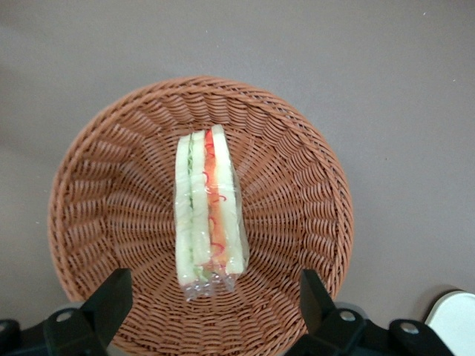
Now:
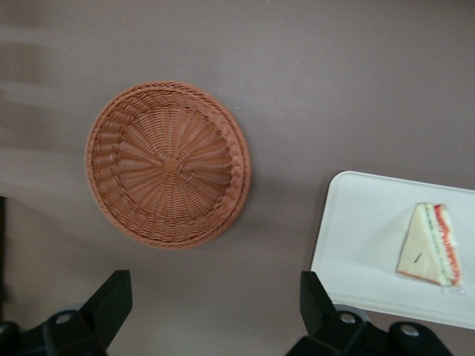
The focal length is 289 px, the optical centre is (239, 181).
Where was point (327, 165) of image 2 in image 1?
[436, 275]
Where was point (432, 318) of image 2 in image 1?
out of view
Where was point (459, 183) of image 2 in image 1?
out of view
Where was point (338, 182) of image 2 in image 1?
[446, 303]
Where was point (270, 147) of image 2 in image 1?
[363, 229]
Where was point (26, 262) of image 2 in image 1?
out of view
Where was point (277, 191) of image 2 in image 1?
[353, 297]
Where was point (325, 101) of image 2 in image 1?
[460, 183]
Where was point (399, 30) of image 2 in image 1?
out of view
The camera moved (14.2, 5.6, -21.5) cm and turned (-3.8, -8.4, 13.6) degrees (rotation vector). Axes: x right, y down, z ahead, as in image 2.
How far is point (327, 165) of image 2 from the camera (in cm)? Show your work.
Match in image 1: (436, 275)
Lens distortion: small
With the camera's turn undone = (436, 275) rotated by (3.8, 8.4, -13.6) degrees = (519, 206)
Disparity in x = 519 - 327 = 192 px
Pixels from centre = 519 - 239 = 280 px
Depth = (focal length × move right - pixels from centre × move ahead) / disparity = (289 × 14.2 - 280 × (-21.5)) / 192 = (4103.8 - (-6020)) / 192 = 10123.8 / 192 = 52.7 cm
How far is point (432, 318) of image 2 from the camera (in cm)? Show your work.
Match in image 1: out of view, so can't triangulate
Estimated depth ≈ 56.0 cm
